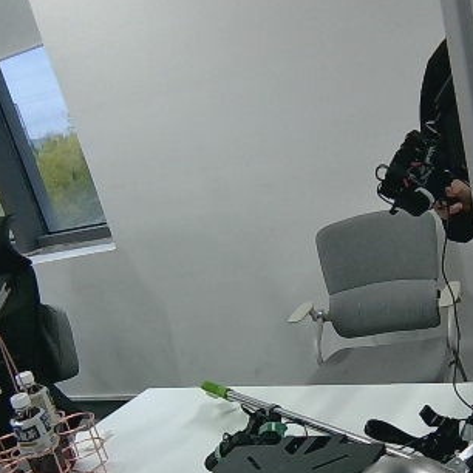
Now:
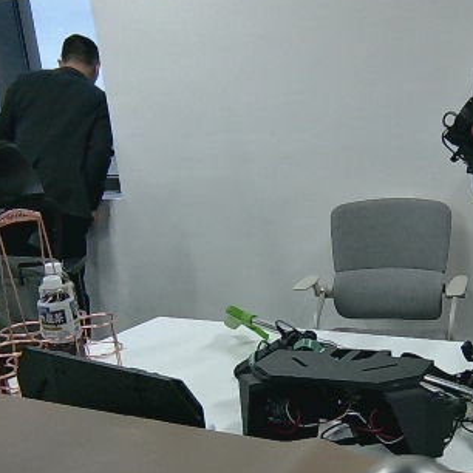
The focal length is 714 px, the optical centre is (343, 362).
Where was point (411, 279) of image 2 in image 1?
[405, 291]
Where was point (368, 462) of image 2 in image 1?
out of view
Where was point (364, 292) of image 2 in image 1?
[361, 311]
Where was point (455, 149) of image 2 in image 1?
[391, 201]
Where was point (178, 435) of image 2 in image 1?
out of view
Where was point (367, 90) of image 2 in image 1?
[331, 108]
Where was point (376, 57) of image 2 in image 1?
[334, 75]
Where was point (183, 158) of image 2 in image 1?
[166, 202]
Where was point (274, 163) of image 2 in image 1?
[254, 193]
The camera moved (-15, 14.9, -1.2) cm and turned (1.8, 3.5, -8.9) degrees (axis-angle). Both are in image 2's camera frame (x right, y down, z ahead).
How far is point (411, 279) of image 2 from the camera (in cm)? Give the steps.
Match in image 1: (405, 291)
Lens distortion: small
With the camera's turn undone = (405, 291) rotated by (-1.8, -3.5, 8.9) degrees = (370, 321)
Shift in y = 321 − 279 = 42 px
Pixels from centre = 321 − 362 = -41 px
Depth = (focal length × move down − pixels from centre × move ahead) / shift = (714 × 14.9 − (-41) × (-1.2)) / 42 = (10638.6 − 49.2) / 42 = 10589.4 / 42 = 252.1 cm
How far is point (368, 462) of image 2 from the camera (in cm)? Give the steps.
Match in image 1: out of view, so can't triangulate
Depth by eye ≈ 75.8 cm
